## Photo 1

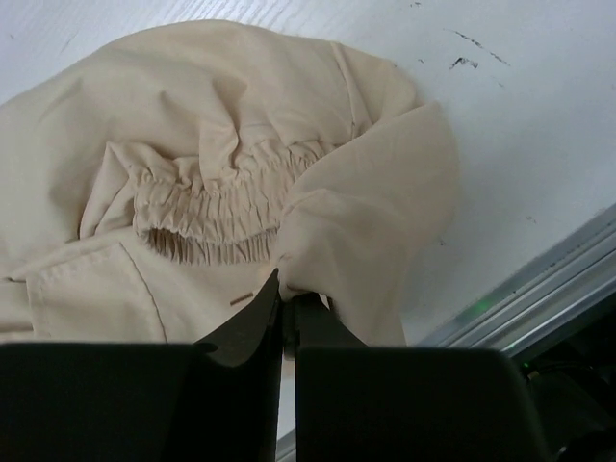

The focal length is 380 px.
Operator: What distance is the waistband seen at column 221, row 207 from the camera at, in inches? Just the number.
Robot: 8.3
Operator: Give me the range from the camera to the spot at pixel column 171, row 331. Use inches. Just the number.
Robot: 9.3
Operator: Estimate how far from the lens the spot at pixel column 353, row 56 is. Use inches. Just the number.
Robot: 7.8
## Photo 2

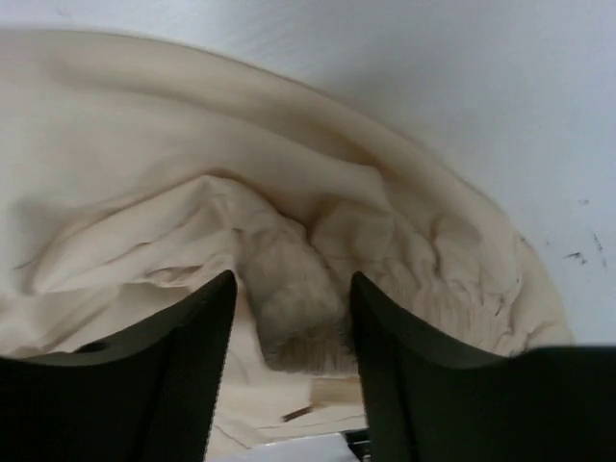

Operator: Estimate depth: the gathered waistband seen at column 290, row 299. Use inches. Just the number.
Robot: 5.6
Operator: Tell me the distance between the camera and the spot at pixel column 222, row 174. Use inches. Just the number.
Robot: 6.0
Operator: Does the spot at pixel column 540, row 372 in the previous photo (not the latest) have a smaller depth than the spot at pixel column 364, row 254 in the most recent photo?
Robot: no
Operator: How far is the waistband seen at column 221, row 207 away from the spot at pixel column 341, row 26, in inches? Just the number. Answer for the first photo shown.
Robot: 4.6
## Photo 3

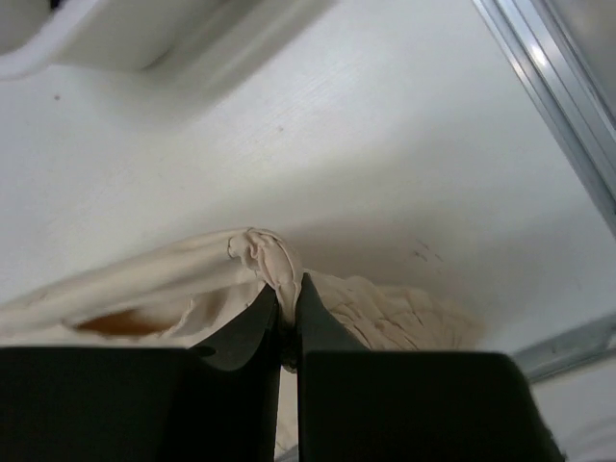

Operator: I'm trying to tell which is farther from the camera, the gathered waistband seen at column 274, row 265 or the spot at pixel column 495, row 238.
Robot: spot at pixel column 495, row 238
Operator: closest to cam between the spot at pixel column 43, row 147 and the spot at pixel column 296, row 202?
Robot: spot at pixel column 296, row 202
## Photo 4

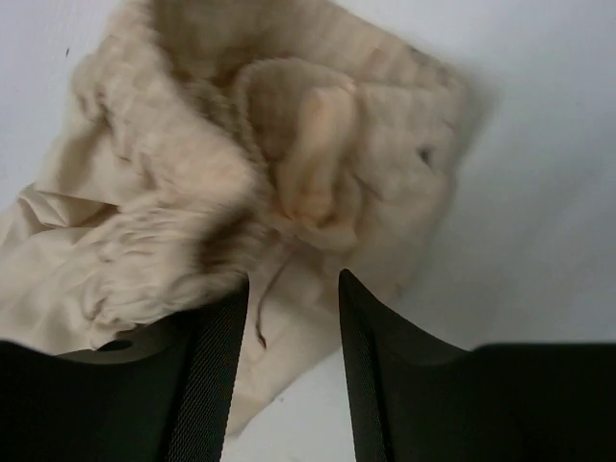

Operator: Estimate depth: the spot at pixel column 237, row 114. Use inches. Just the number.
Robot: 5.6
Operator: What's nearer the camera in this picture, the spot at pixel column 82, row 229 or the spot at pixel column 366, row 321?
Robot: spot at pixel column 366, row 321
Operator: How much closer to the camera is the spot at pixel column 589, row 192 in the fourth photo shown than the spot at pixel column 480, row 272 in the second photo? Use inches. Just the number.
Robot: 1.4
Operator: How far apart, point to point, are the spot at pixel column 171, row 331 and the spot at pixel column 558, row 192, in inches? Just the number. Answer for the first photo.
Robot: 9.9
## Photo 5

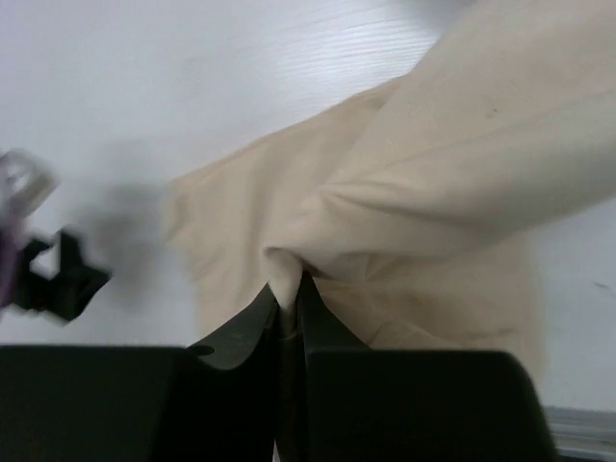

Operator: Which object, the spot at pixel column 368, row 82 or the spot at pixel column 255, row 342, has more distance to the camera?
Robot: spot at pixel column 368, row 82
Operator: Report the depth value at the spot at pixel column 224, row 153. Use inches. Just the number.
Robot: 16.1
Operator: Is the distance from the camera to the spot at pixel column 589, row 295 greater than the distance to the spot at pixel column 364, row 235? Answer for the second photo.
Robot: yes
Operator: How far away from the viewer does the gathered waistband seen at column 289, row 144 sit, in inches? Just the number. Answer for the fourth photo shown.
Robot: 6.1
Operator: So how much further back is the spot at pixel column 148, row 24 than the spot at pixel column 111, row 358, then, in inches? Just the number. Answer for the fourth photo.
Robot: 2.3
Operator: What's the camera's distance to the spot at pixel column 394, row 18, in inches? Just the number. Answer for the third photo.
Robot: 12.4
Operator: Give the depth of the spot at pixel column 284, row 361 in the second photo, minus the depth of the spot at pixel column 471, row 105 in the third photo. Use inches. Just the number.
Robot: -6.9
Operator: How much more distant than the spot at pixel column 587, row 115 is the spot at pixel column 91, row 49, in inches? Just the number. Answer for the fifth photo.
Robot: 8.9
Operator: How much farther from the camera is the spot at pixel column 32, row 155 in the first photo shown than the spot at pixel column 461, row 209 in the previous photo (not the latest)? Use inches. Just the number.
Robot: 2.2
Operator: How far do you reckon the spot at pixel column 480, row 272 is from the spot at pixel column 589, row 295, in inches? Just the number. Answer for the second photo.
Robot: 4.2
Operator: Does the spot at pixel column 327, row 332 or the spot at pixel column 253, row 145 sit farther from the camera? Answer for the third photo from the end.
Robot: spot at pixel column 253, row 145
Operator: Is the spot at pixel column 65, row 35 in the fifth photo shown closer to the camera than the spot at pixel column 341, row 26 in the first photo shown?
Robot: no
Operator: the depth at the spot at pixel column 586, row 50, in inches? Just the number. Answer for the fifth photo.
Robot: 7.6
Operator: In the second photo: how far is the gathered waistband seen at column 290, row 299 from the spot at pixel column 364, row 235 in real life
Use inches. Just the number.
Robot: 1.6
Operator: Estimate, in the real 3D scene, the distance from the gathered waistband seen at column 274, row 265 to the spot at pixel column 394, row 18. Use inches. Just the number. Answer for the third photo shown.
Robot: 10.9
